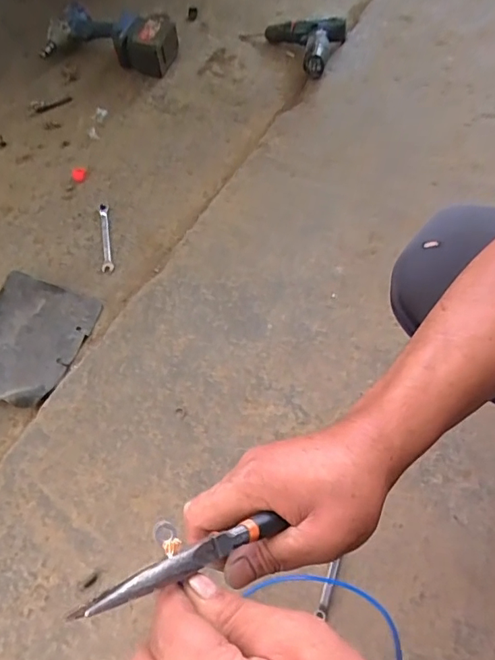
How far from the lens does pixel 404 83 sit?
92.7cm

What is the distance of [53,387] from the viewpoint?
0.743 metres

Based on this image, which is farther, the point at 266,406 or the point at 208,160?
the point at 208,160

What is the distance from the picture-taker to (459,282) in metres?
0.337

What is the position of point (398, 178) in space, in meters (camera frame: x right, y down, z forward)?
(0.280, -0.281, 0.893)

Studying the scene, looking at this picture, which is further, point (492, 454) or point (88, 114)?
point (88, 114)

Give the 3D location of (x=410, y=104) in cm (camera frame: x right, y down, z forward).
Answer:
(30.9, -42.8, 91.3)

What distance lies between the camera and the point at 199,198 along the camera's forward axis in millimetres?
916

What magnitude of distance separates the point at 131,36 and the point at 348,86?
1.544 feet

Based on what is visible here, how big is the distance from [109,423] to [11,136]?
688 millimetres

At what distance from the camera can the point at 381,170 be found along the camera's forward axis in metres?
0.907

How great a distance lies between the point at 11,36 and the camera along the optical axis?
1.128m

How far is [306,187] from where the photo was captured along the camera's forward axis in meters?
0.885

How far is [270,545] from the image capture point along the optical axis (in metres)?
0.280

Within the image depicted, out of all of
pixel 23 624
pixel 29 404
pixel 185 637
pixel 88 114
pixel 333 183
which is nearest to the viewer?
pixel 185 637

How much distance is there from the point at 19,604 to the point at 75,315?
42.2 cm

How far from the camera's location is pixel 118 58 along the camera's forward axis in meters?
1.038

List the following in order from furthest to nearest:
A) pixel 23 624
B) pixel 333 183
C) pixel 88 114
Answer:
pixel 88 114 → pixel 333 183 → pixel 23 624

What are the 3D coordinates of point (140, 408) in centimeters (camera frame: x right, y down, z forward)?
(-15.6, 11.4, 69.8)

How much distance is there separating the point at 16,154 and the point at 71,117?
0.446ft

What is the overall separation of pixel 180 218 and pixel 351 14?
2.973 ft

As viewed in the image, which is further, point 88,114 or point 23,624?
point 88,114

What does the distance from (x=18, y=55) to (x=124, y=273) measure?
666 millimetres
